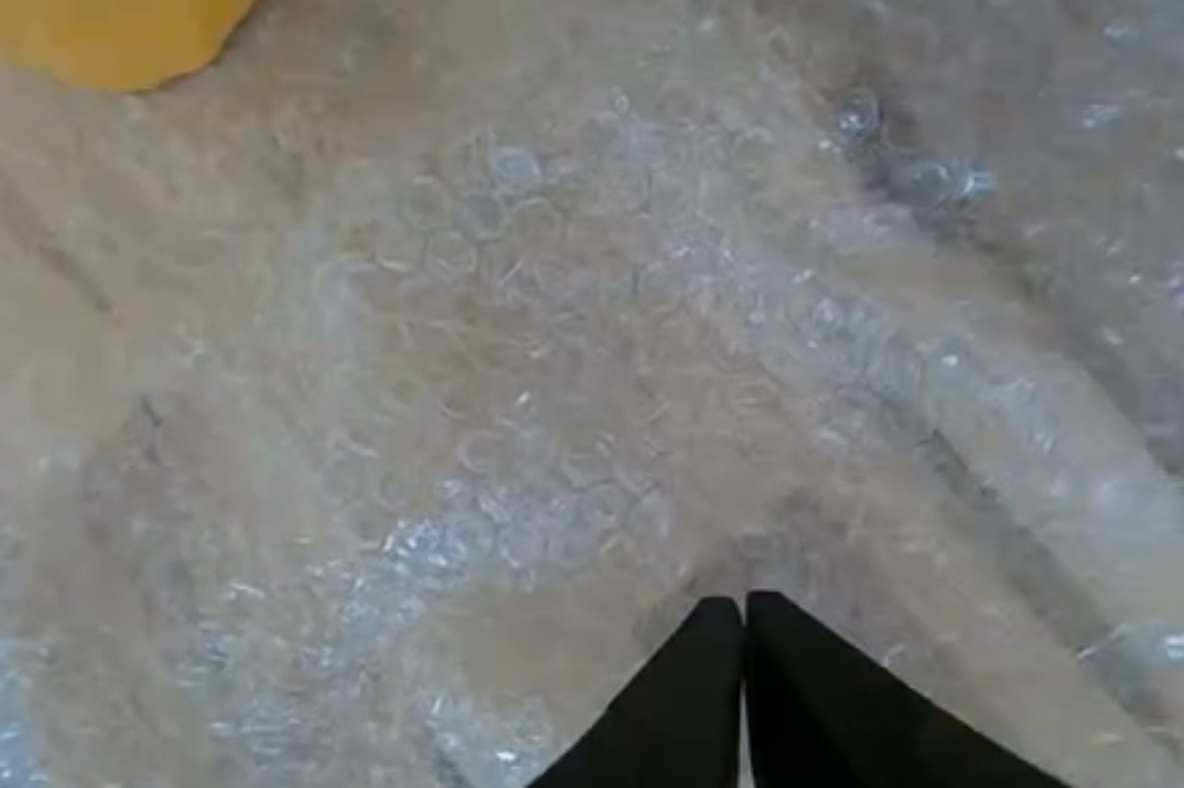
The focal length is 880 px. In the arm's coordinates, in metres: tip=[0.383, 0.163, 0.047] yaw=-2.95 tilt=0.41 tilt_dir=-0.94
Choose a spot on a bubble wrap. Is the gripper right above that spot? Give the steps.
Bubble wrap: at (453, 337)
Going straight down, the gripper lands at: (780, 592)
Error right in the image ≈ -0.063 m
Error up in the image ≈ 0.048 m
Image right, in the arm's axes = (cos(yaw), sin(yaw)) = (cos(-2.95), sin(-2.95)) = (-0.982, -0.190)
Image up, in the arm's axes = (-sin(yaw), cos(yaw)) = (0.190, -0.982)
Move = error right × image right + error up × image up = -0.063 × (-0.982, -0.190) + 0.048 × (0.190, -0.982) = (0.071, -0.035) m
New position = tip + move = (0.383, 0.163) + (0.071, -0.035) = (0.454, 0.128) m
Length of the move = √(0.071² + (-0.035)²) = 0.079 m
Lined up (within 0.02 m)? 0.079 ≥ 0.02, so no
